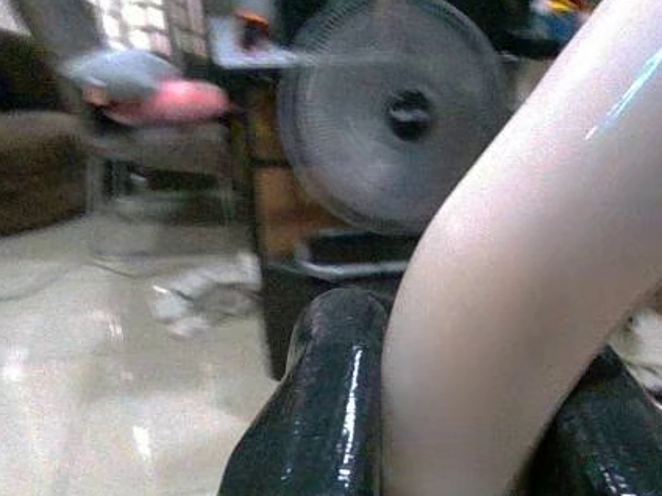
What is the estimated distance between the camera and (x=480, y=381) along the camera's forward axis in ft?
0.204

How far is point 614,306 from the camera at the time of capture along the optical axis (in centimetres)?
6.0

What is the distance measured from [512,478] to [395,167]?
1088mm

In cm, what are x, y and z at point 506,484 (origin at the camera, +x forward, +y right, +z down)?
(6.7, 1.9, 2.6)

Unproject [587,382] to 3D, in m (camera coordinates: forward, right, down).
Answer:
(0.066, 0.028, 0.015)

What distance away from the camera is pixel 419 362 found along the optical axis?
0.066 meters

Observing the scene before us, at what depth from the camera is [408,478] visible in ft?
0.229

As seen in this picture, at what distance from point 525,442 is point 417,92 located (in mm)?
1084

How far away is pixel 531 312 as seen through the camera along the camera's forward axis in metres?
0.059

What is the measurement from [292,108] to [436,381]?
1057mm

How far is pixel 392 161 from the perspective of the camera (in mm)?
1134

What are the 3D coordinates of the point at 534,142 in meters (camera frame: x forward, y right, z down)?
(0.061, 0.020, -0.010)

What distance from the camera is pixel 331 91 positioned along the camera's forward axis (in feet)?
3.565

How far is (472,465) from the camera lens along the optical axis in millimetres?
66

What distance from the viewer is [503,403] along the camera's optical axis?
0.204 feet

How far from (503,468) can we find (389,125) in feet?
3.535

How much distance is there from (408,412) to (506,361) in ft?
0.044
